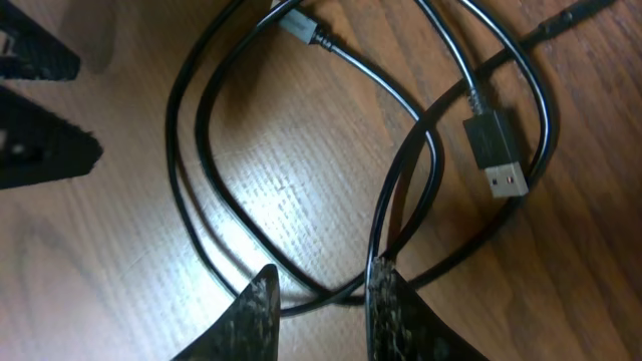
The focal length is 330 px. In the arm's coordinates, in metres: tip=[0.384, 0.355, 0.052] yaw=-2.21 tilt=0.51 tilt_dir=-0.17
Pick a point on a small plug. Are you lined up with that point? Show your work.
Small plug: at (489, 131)
Spot straight below the gripper: (348, 257)
Gap right in the image ≈ 0.056 m
Gap up in the image ≈ 0.054 m
Image right, in the arm's axes = (cos(yaw), sin(yaw)) = (cos(-2.21), sin(-2.21)) = (-0.597, -0.803)
Image up, in the arm's axes = (-sin(yaw), cos(yaw)) = (0.803, -0.597)
Move = gap right × image right + gap up × image up = 0.056 × (-0.597, -0.803) + 0.054 × (0.803, -0.597) = (0.010, -0.077) m
New position = tip + move = (0.384, 0.355) + (0.010, -0.077) = (0.394, 0.278) m
Distance to move = √(0.010² + (-0.077)²) = 0.078 m
Lined up (within 0.02 m)? 0.078 ≥ 0.02, so no
